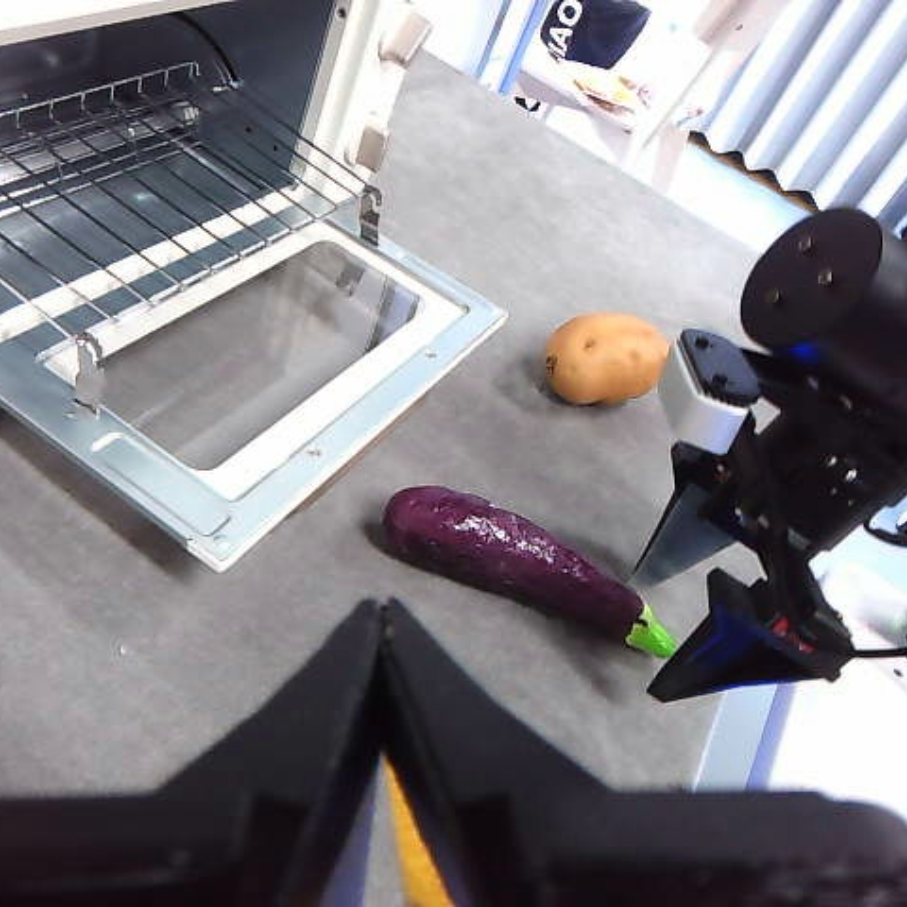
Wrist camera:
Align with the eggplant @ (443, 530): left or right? right
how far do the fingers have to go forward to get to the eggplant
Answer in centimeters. 29.5 cm
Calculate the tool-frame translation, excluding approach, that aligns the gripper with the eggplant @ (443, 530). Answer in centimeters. right: 3.2 cm, down: 12.0 cm
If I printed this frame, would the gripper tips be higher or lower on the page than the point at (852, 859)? higher
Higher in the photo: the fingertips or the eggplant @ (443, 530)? the eggplant @ (443, 530)
